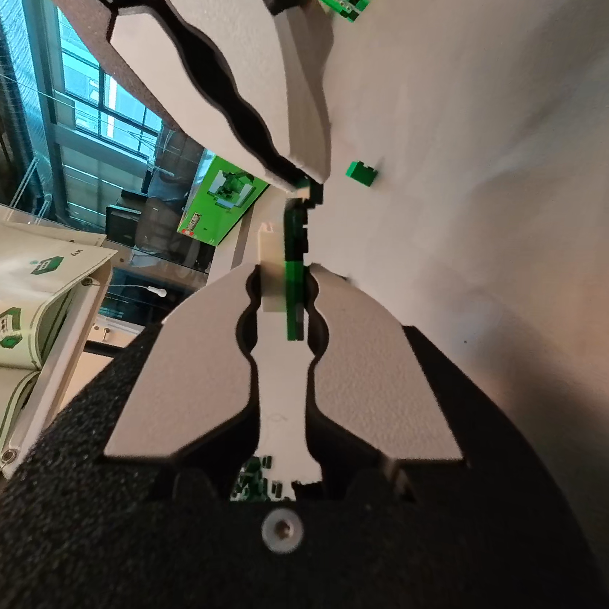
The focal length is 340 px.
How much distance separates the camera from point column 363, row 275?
20.4 cm
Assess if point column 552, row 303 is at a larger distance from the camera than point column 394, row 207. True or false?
False
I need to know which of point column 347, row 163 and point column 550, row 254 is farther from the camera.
Point column 347, row 163
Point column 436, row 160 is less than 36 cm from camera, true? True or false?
True
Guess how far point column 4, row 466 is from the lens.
28.6 cm
